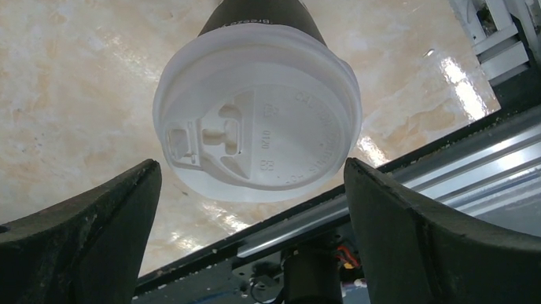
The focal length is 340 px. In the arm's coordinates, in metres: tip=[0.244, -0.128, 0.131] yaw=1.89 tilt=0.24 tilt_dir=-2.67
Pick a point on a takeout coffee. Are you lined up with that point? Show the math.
Takeout coffee: pixel (258, 123)
Spot straight below the gripper: (252, 163)
Offset right in the image ≈ 0.002 m
Offset up in the image ≈ 0.023 m
Image right, in the arm's axes = (cos(yaw), sin(yaw)) = (cos(1.89), sin(1.89)) = (-0.314, 0.949)
Image up, in the arm's axes = (-sin(yaw), cos(yaw)) = (-0.949, -0.314)
Move = offset right × image right + offset up × image up = 0.002 × (-0.314, 0.949) + 0.023 × (-0.949, -0.314) = (-0.022, -0.005) m
New position = tip + move = (0.244, -0.128) + (-0.022, -0.005) = (0.222, -0.133) m
Distance to move = √((-0.022)² + (-0.005)²) = 0.023 m
Lined up (within 0.02 m)? 0.023 ≥ 0.02, so no
